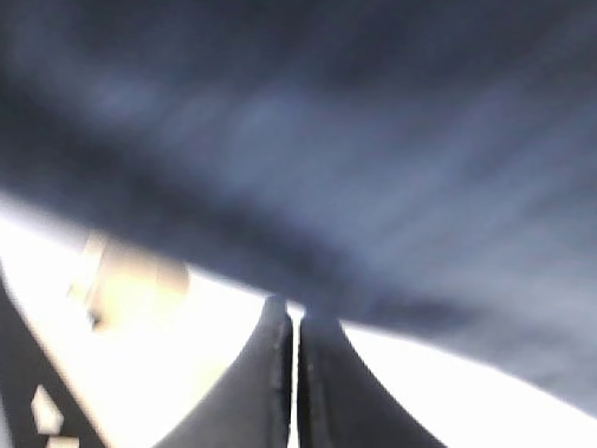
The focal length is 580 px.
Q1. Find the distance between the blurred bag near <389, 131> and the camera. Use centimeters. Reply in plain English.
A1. Estimated at 14.9 cm.

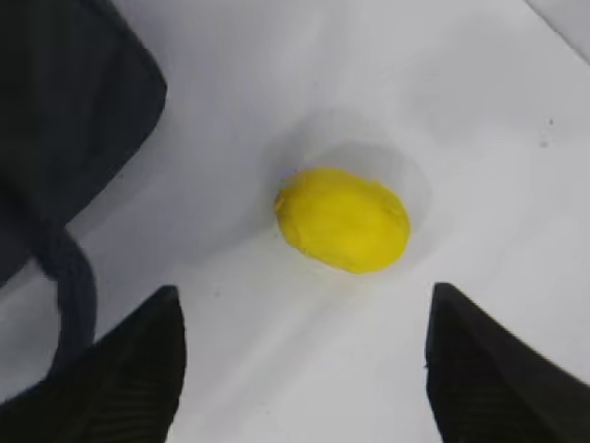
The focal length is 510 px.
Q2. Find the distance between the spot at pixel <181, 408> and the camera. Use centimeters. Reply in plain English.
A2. Estimated at 30.3 cm.

